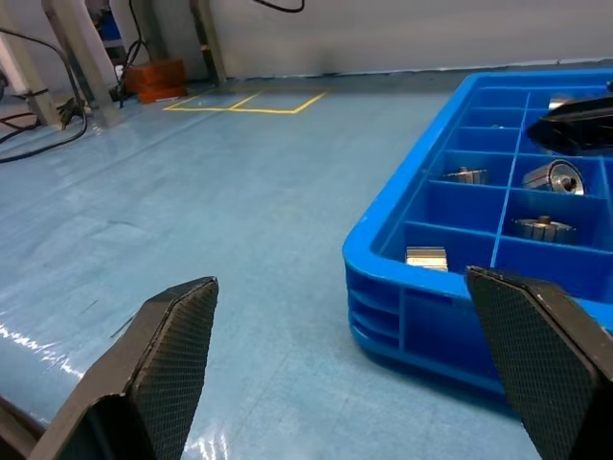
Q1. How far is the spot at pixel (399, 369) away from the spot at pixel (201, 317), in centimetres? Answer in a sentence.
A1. The straight-line distance between the spot at pixel (399, 369) and the spot at pixel (201, 317) is 13.3 cm.

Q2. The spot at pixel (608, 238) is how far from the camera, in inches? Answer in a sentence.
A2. The spot at pixel (608, 238) sits 8.1 in from the camera.

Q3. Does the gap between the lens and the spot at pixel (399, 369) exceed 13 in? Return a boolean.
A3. False

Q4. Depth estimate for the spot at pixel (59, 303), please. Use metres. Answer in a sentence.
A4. In camera coordinates, the spot at pixel (59, 303) has a depth of 0.272 m.

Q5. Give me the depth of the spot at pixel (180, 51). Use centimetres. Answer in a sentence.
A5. The spot at pixel (180, 51) is at a depth of 87.9 cm.

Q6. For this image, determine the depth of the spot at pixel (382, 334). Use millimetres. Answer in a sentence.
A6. The spot at pixel (382, 334) sits 193 mm from the camera.

